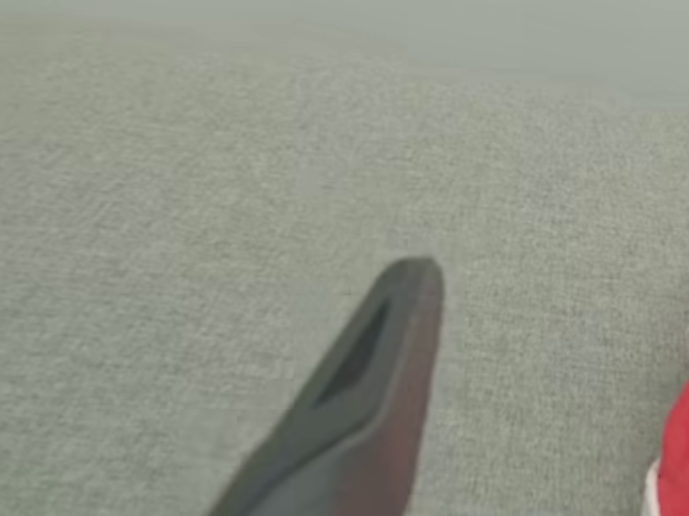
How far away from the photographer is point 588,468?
0.652 ft

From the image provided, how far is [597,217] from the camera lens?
285 millimetres

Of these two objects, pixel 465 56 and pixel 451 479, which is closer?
pixel 451 479

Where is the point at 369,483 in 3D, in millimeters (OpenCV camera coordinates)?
(2, 20, 83)

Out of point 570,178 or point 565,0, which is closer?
point 570,178

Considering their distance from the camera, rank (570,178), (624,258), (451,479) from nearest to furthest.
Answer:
(451,479) < (624,258) < (570,178)

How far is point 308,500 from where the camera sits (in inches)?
3.06

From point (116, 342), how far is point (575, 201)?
0.476ft

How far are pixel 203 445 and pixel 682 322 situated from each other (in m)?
0.128

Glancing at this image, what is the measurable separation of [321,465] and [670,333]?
178 millimetres

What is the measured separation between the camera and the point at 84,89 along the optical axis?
1.222 feet

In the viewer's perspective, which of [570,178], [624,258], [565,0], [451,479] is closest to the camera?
[451,479]

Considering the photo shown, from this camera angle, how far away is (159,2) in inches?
30.13

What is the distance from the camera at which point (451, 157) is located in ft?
1.060

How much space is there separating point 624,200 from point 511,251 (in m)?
0.056

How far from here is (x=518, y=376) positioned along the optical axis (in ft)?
0.735

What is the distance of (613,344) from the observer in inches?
9.12

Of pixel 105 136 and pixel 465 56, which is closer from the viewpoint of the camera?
pixel 105 136

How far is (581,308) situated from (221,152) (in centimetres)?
14.2

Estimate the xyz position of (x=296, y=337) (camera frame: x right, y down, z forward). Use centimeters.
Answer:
(-1.1, 2.0, 24.1)

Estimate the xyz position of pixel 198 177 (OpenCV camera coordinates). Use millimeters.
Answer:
(-44, -27, 310)

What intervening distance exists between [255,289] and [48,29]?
0.762 feet

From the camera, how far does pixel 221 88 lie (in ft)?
1.236
